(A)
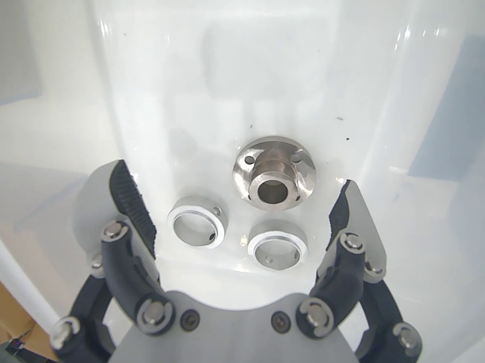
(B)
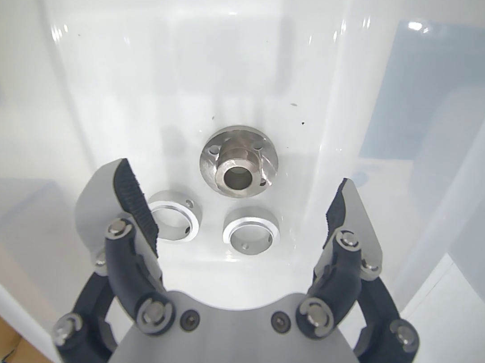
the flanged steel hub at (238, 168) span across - 2.0 inches
